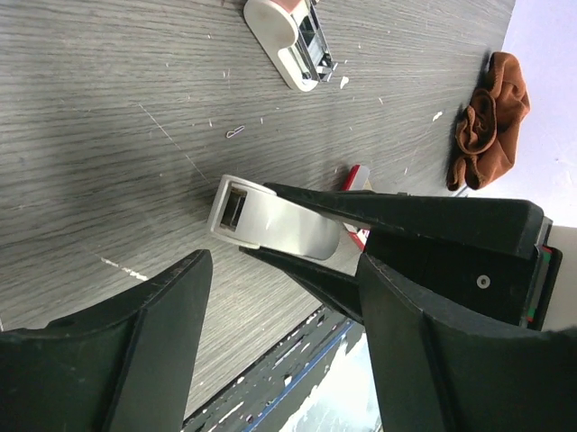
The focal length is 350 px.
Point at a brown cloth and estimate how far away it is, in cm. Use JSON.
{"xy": [488, 130], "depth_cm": 50.7}
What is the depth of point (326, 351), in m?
0.359
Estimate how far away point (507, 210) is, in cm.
13.6
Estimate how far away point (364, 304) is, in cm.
13.4
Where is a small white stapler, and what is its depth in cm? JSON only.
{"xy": [285, 26], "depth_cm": 14.7}
